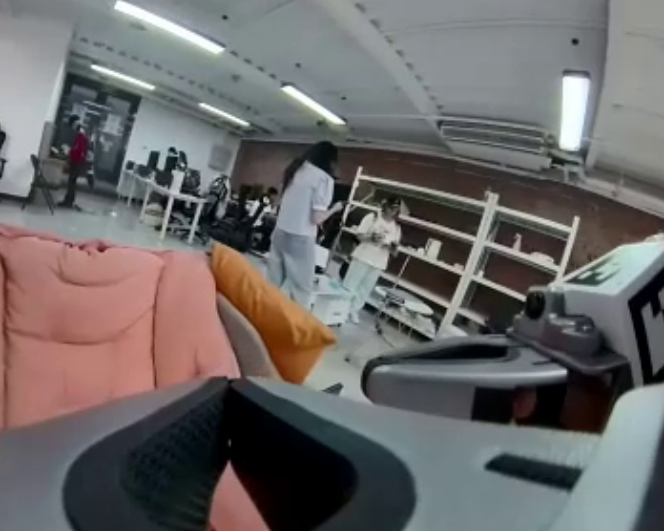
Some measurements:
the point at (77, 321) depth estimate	0.4m
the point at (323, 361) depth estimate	2.3m
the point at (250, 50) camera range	3.1m
